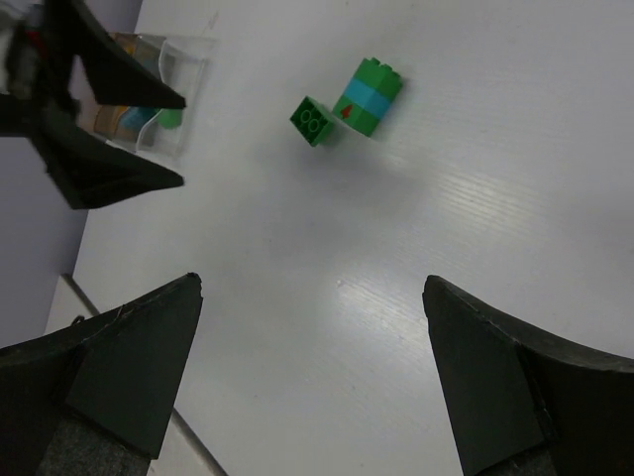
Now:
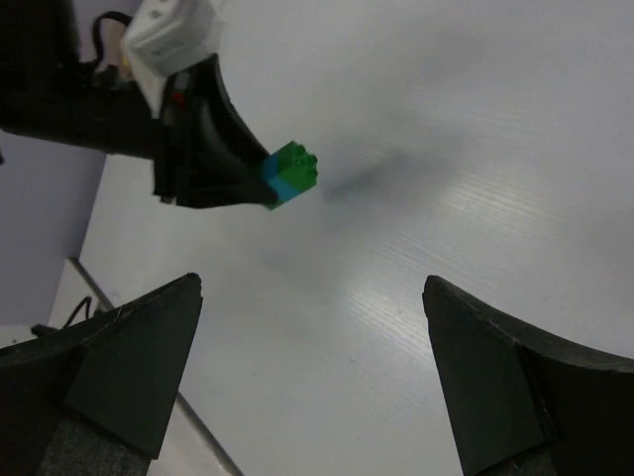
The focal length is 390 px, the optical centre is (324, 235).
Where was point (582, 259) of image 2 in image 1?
[577, 292]
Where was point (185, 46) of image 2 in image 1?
moved
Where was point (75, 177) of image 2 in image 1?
hidden
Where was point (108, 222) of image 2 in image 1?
[101, 238]
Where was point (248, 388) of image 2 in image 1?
[246, 410]
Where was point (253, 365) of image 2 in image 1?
[250, 388]
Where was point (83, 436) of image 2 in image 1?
on the gripper
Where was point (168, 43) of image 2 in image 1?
moved
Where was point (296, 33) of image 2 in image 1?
[288, 53]
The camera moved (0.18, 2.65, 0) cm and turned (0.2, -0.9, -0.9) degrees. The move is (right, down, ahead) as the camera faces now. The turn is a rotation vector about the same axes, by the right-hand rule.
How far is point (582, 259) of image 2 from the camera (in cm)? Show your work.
Match in image 1: (577, 292)
Lens distortion: small
Without the rotation = (577, 292) rotated by (-0.2, 0.9, 0.9) degrees = (585, 298)
Parallax in y = 298 − 259 = 39 px
Pixels from centre = 298 − 235 = 63 px
Depth = (focal length × move down − pixels from centre × move ahead) / parallax = (390 × 2.65 − 63 × 0) / 39 = (1033.5 − 0) / 39 = 1033.5 / 39 = 26.5 cm
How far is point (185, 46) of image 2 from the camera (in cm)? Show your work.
Match in image 1: it moved, so can't triangulate
Estimated depth ≈ 22.1 cm
